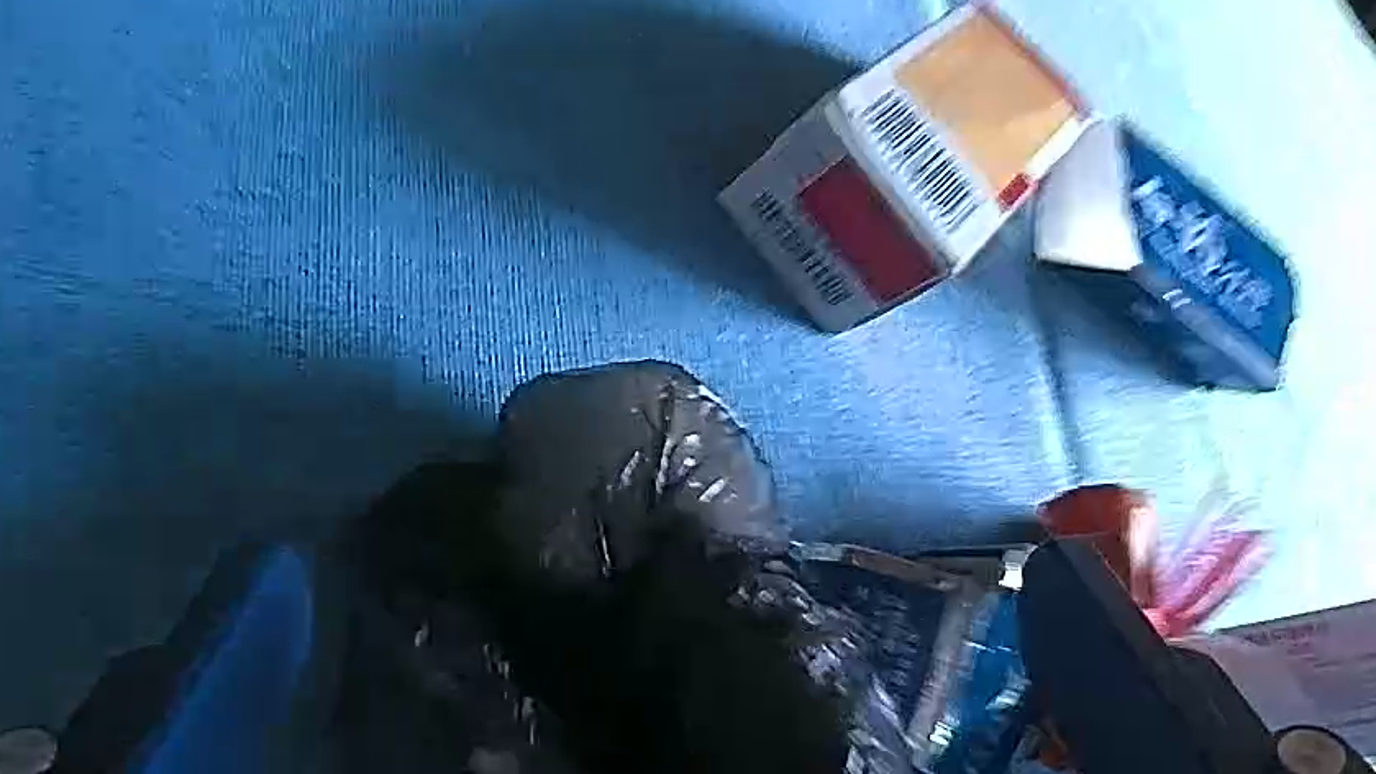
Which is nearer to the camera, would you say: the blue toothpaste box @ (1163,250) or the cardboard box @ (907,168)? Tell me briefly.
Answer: The cardboard box is nearer.
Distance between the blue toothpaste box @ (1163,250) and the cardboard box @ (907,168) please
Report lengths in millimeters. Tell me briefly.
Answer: It comes to 108 millimeters.
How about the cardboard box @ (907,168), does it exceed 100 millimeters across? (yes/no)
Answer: no
